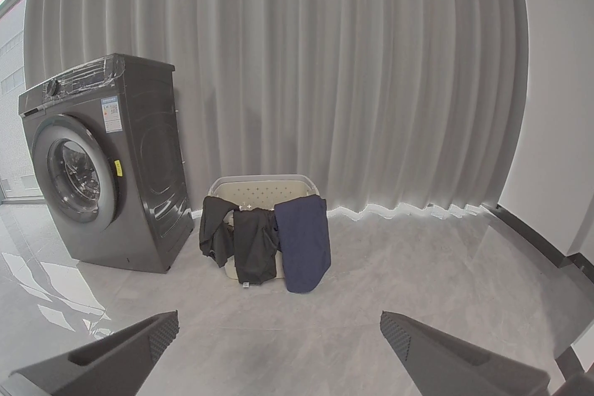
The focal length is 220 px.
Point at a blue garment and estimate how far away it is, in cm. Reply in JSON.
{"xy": [302, 222], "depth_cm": 68.8}
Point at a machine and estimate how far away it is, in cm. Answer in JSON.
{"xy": [101, 128], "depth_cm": 56.8}
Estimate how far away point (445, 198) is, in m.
1.26
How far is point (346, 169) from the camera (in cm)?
120.7
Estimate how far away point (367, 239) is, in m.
1.09
